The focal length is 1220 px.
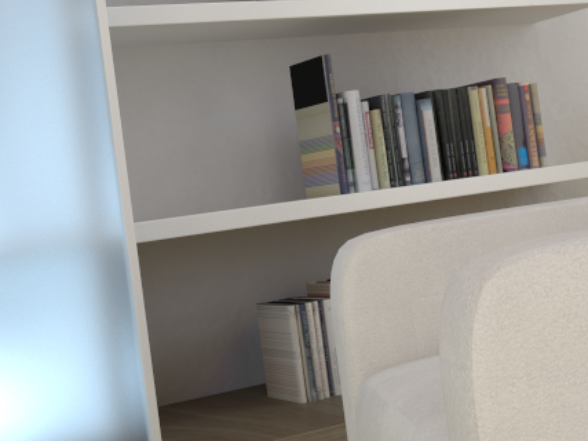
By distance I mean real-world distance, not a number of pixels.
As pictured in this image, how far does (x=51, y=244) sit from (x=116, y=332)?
21 centimetres

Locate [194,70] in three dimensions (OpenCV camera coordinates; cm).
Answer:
(-26, -39, 320)

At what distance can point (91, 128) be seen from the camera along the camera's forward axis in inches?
93.3

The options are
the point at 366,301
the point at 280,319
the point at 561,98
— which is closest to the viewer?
the point at 366,301

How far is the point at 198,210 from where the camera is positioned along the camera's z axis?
10.5 feet

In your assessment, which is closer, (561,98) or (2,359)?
(2,359)

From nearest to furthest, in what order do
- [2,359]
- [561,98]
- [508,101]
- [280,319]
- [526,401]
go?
[526,401] < [2,359] < [280,319] < [508,101] < [561,98]

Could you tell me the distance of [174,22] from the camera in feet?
8.82

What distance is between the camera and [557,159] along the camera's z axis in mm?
3709

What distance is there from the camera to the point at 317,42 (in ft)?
11.0

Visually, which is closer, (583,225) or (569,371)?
(569,371)

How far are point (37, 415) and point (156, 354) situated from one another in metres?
0.83

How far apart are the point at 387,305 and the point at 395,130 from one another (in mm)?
1206

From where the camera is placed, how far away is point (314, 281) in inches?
122

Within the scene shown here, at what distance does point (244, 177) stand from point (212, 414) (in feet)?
2.20

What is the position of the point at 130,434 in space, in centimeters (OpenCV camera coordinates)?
(-31, 41, 238)

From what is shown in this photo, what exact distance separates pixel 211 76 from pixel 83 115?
2.92 ft

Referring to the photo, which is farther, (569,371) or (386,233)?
(386,233)

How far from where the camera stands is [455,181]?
300 centimetres

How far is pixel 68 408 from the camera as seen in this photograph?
233 centimetres

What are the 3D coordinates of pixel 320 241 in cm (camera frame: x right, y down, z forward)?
(7, 6, 334)

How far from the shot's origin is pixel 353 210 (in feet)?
9.40

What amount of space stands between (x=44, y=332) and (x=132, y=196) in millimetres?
839
